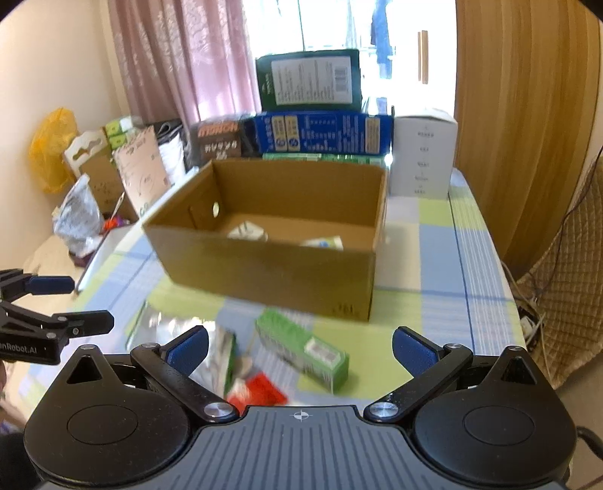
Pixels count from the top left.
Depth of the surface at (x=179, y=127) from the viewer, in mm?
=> The depth is 1386mm.
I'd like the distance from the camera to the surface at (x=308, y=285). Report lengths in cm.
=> Looks like 32.7cm.
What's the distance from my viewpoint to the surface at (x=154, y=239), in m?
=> It's 0.363m away.
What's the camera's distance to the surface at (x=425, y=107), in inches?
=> Approximately 19.2in.
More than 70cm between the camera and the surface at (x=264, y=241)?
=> No
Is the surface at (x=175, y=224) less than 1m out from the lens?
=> Yes
